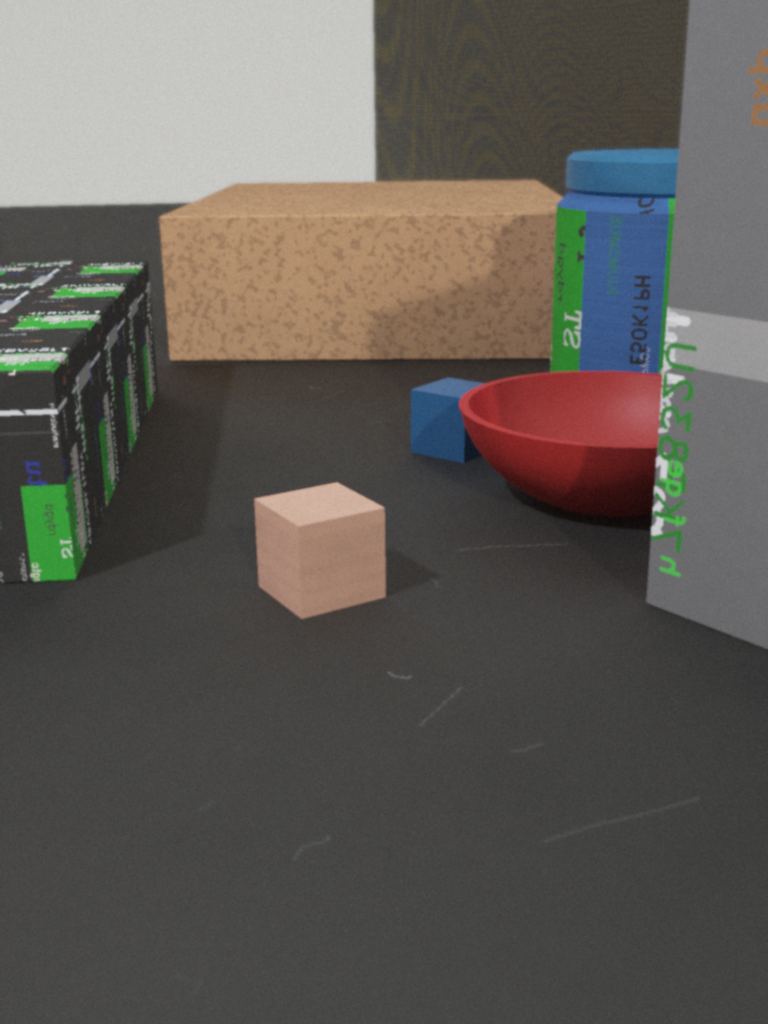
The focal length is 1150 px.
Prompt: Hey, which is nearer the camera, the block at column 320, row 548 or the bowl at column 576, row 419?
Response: the block

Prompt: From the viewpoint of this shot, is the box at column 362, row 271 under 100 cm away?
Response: yes

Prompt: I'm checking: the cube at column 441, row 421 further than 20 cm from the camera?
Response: yes

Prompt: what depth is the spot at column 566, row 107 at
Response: ~468.5 cm

